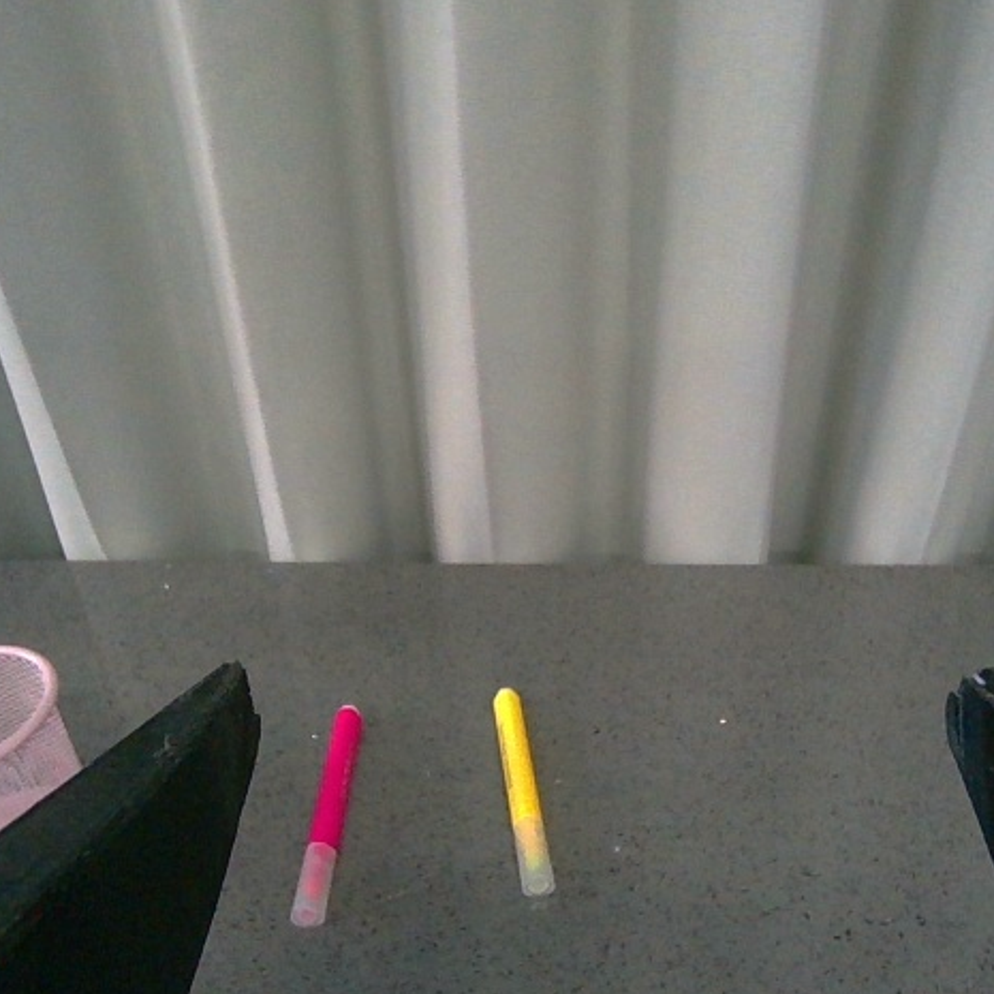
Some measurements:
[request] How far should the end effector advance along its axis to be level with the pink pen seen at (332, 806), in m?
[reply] ~0.22 m
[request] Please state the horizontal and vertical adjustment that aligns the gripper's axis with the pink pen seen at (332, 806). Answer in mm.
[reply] left 105 mm, then down 283 mm
